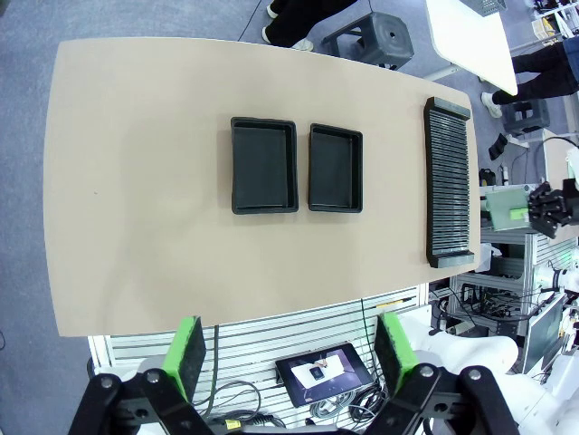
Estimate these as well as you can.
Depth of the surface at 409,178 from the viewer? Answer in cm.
It's roughly 83.1 cm from the lens.
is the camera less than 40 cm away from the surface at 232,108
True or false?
False
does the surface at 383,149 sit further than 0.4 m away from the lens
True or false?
True
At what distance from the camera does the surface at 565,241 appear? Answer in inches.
Close to 66.8 in.
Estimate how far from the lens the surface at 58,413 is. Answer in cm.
The surface at 58,413 sits about 115.0 cm away.
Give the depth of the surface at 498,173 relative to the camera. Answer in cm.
Roughly 250.3 cm.
